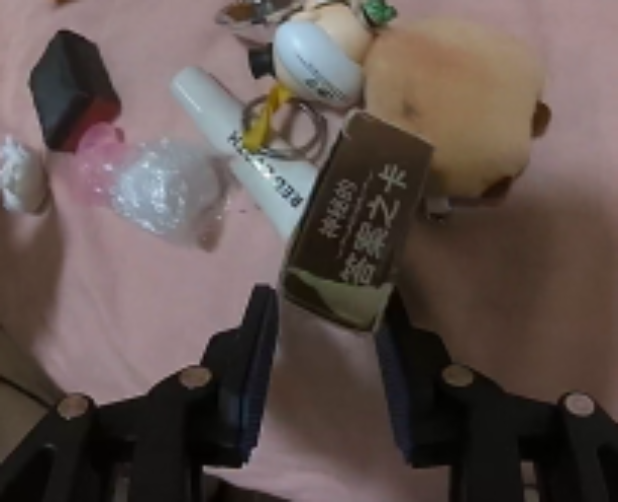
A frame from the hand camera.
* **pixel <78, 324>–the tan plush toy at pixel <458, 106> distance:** 20.3 centimeters.
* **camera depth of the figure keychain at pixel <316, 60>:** 11.1 centimeters.
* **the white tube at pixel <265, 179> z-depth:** 13.5 centimeters.
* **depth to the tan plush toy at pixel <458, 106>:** 9.7 centimeters.
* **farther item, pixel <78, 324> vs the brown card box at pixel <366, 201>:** Pixel <78, 324>.
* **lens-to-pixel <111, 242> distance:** 18.0 centimeters.
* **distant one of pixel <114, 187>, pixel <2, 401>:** Pixel <2, 401>.
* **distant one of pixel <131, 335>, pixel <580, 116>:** Pixel <131, 335>.
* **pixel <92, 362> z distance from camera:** 19.1 centimeters.
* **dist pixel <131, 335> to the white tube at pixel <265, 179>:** 10.4 centimeters.
